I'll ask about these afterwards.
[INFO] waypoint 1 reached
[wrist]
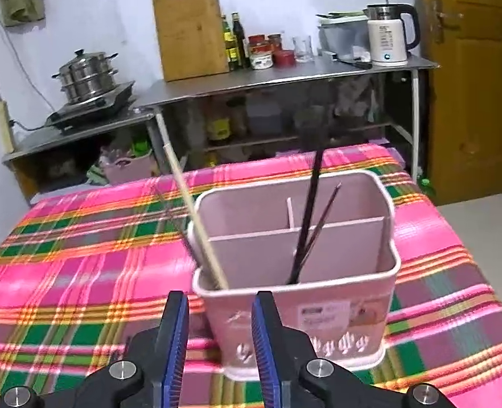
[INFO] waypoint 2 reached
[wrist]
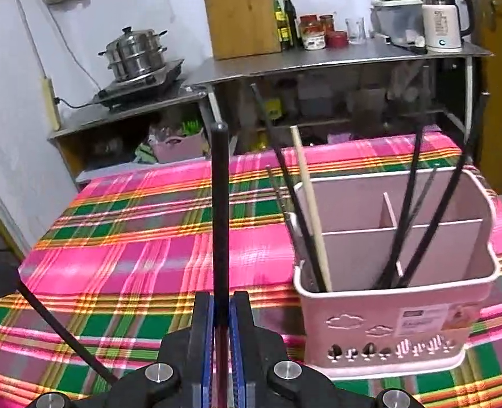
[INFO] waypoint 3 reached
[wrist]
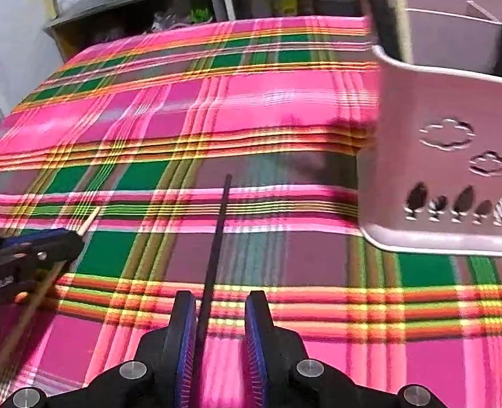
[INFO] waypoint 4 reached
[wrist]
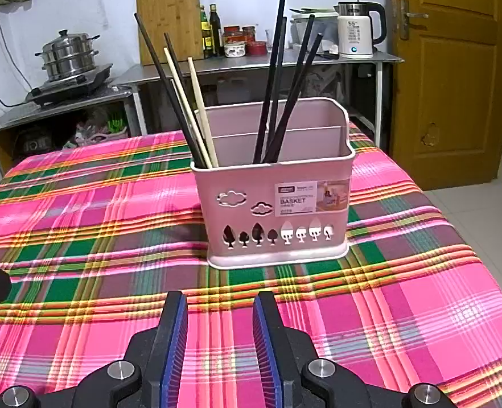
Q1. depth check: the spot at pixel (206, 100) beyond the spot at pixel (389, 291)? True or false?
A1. true

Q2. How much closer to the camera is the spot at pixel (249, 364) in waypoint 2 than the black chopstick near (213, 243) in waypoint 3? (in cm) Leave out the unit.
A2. 13.1

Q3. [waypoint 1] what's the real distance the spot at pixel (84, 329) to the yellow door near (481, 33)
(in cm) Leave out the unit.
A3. 171.2

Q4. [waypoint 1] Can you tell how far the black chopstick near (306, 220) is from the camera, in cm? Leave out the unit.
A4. 21.0

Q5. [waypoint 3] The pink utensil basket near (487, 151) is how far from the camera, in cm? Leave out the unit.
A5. 13.7

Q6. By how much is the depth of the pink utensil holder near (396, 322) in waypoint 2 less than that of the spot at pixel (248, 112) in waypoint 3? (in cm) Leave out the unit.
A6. 8.2

